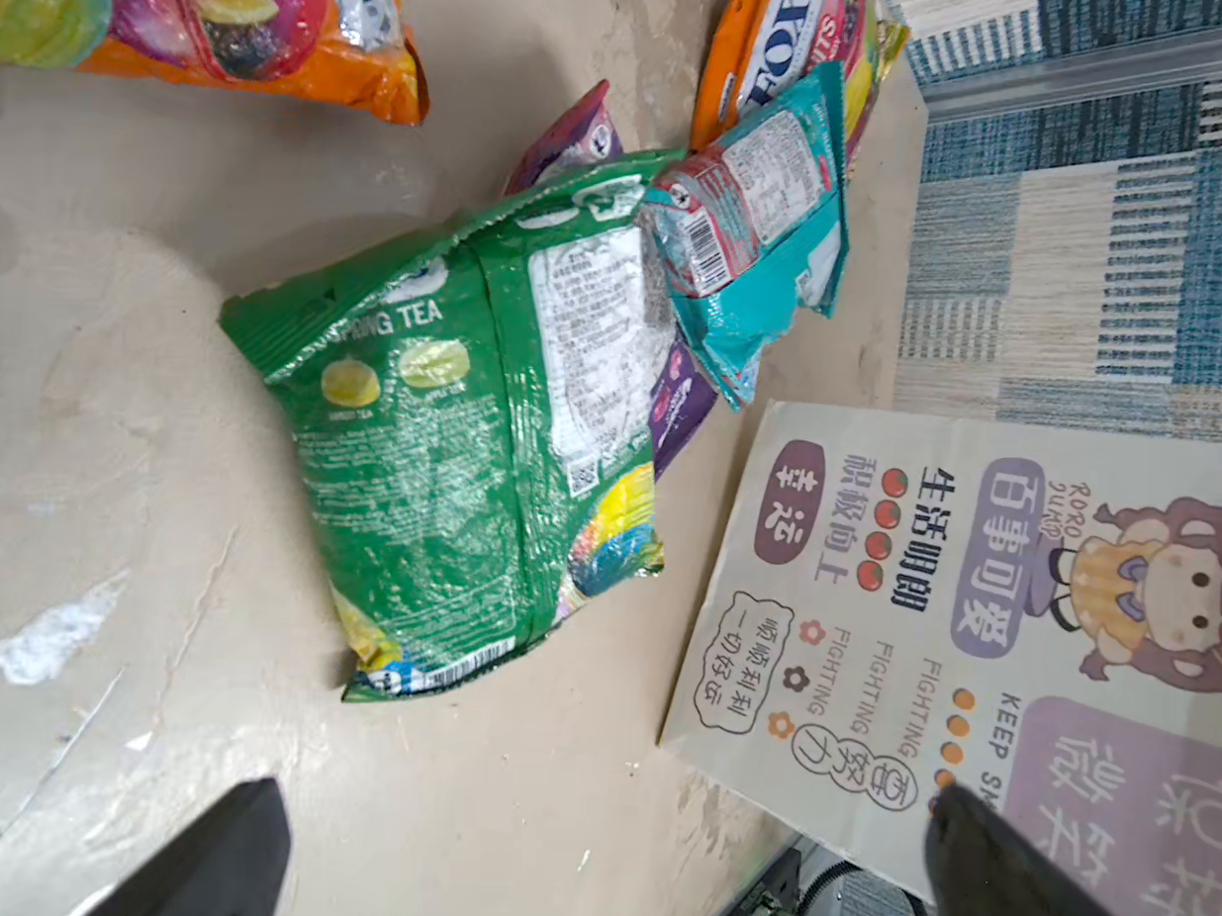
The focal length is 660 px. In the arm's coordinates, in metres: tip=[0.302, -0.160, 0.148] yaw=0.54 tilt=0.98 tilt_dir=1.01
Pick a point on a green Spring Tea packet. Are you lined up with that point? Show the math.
Green Spring Tea packet: pixel (472, 443)
Going straight down, the gripper lands at: (182, 628)
Gap right in the image ≈ 0.054 m
Gap up in the image ≈ 0.045 m
Image right, in the arm's axes = (cos(yaw), sin(yaw)) = (cos(0.54), sin(0.54)) = (0.858, 0.514)
Image up, in the arm's axes = (-sin(yaw), cos(yaw)) = (-0.514, 0.858)
Move = gap right × image right + gap up × image up = 0.054 × (0.858, 0.514) + 0.045 × (-0.514, 0.858) = (0.023, 0.066) m
Target = tip + move = (0.302, -0.160) + (0.023, 0.066) = (0.325, -0.094) m
Length of the move = √(0.023² + 0.066²) = 0.070 m
Lined up (within 0.02 m)? 0.070 ≥ 0.02, so no
